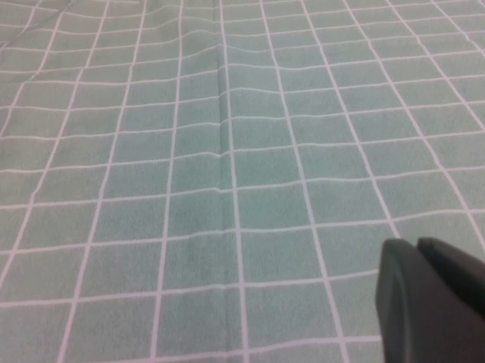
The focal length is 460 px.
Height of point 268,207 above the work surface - 0.0 cm
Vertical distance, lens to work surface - 21.5 cm
